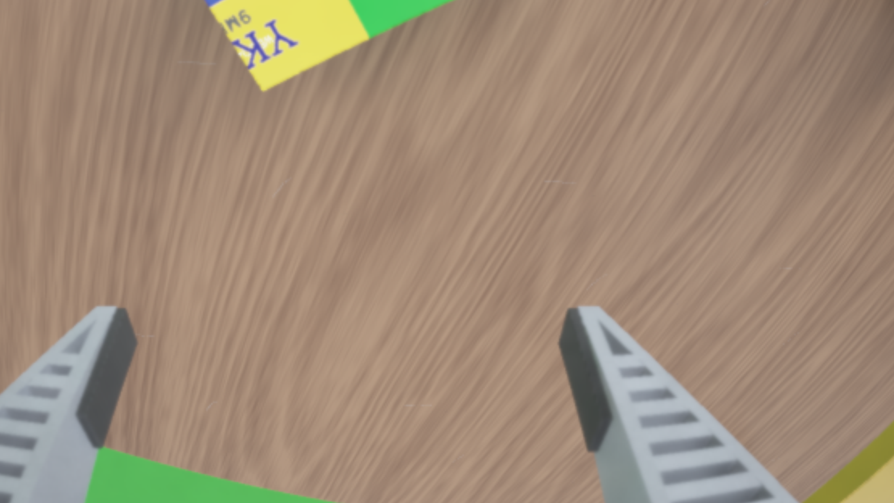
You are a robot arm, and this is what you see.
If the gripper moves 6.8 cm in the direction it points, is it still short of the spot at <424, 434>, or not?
yes

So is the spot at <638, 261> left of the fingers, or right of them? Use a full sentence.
To grasp the spot at <638, 261>, the jaws have to slide right.

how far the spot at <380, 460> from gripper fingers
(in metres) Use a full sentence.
The separation between the fingertips and the spot at <380, 460> measures 0.29 m.

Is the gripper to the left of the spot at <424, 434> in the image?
yes

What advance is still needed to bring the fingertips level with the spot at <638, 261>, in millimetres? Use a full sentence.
Moving straight along its axis, the tool tip reaches the level of the spot at <638, 261> after 133 mm.

